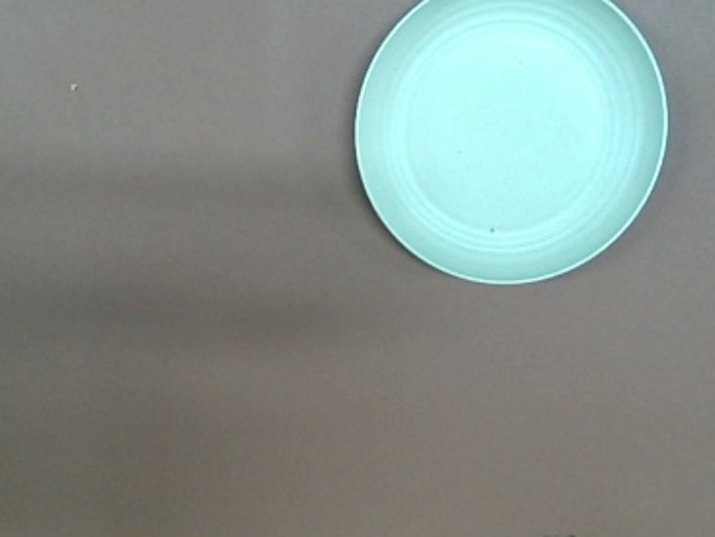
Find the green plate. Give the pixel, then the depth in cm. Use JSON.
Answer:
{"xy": [510, 128], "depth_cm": 57.0}

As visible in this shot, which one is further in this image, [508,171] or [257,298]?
[257,298]

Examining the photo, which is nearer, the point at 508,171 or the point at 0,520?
the point at 508,171

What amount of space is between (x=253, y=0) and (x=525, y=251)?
0.914ft

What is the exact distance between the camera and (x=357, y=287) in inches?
24.15

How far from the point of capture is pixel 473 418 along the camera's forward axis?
63.4cm

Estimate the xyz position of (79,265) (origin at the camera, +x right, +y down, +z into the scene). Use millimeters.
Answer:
(-229, -2, 628)

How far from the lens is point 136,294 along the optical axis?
0.630m

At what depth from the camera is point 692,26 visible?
54.3 centimetres

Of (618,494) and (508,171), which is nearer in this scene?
(508,171)

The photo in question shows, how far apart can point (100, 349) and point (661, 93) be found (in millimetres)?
490

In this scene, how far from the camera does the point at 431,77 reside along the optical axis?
0.564 meters

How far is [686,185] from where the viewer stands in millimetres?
572

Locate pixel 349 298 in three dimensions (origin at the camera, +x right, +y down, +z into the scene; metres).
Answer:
(-0.006, 0.025, 0.616)

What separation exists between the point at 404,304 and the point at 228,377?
0.162 m

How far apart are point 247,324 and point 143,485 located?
184 mm

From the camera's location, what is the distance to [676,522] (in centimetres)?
64.4

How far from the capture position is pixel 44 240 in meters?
0.625
